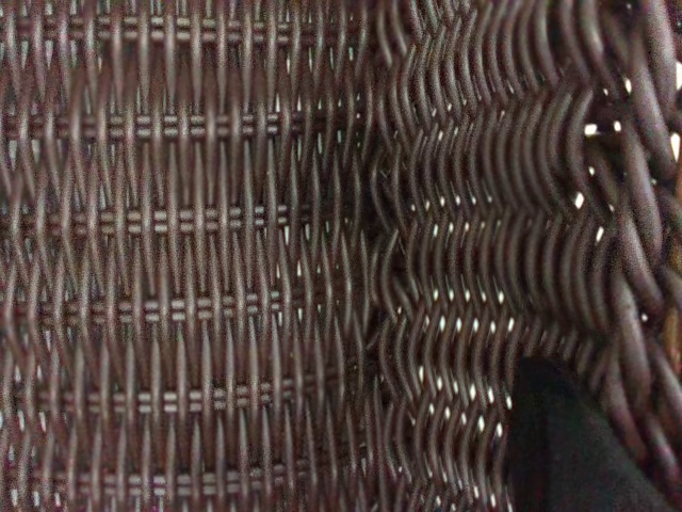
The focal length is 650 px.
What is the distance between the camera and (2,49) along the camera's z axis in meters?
0.203

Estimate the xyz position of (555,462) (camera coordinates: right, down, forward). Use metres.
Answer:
(0.028, 0.027, 0.088)

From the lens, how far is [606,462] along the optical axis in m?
0.086

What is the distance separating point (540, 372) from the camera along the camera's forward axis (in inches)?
4.60

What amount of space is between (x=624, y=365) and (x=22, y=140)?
0.612 ft

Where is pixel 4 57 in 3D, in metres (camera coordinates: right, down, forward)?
(-0.106, -0.064, 0.204)

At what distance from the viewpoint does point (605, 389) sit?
108 mm

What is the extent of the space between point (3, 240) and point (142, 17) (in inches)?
3.27

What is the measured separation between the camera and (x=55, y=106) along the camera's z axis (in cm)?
20.8

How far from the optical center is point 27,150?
0.208m

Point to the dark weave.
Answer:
(213, 257)

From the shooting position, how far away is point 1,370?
211 millimetres

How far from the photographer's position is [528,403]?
0.109 m
